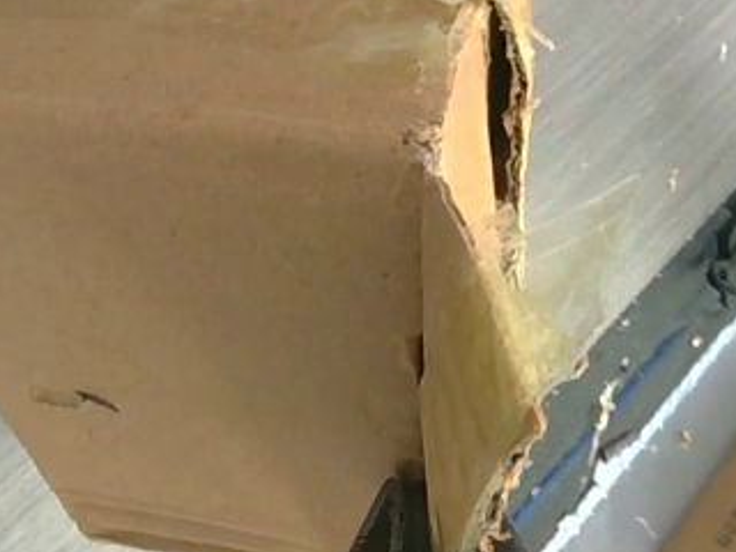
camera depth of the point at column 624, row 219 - 15.2 inches
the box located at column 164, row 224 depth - 5.1 inches
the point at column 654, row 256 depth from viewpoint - 17.8 inches
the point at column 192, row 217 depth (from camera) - 5.0 inches
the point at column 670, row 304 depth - 19.2 inches
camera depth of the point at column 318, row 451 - 6.1 inches
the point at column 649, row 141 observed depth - 15.9 inches
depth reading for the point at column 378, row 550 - 4.1 inches
